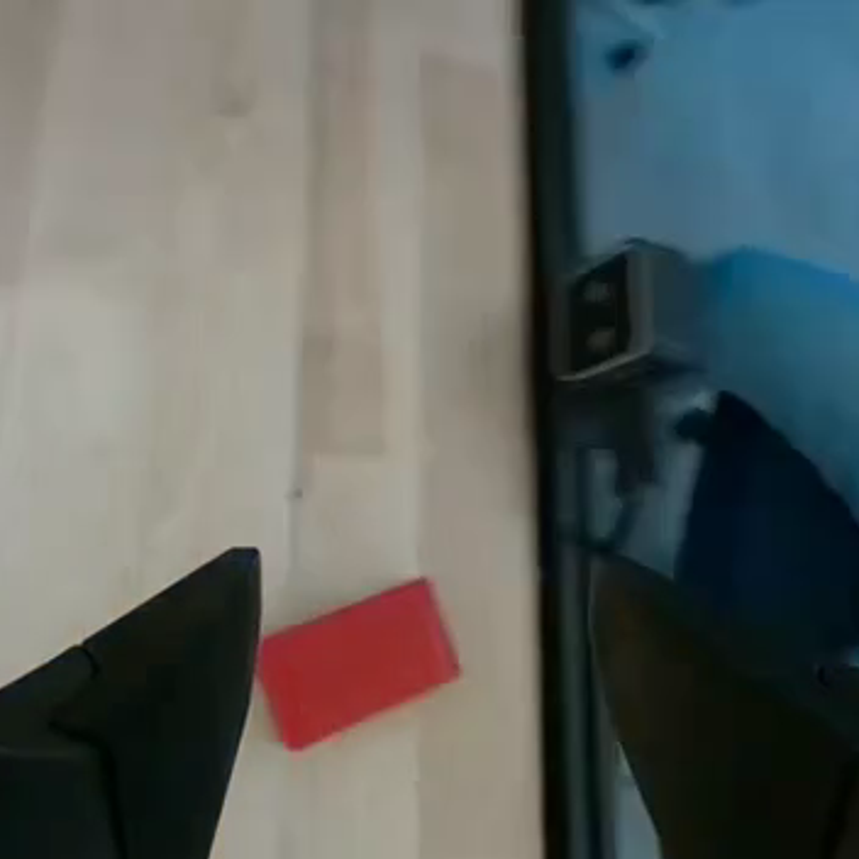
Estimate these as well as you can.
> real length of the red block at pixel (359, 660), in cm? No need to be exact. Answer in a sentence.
In the real world, the longest dimension of the red block at pixel (359, 660) is about 6 centimeters.
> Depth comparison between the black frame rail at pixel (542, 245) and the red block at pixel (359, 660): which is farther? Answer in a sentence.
Looking at the black frame rail at pixel (542, 245) and the red block at pixel (359, 660), the one further back is the black frame rail.
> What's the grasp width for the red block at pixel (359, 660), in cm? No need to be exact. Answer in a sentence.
The physical width of the red block at pixel (359, 660) comes out to 3 centimeters.
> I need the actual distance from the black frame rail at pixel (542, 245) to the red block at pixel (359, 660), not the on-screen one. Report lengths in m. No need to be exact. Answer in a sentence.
distance from the black frame rail at pixel (542, 245) to the red block at pixel (359, 660) is roughly 0.18 meters
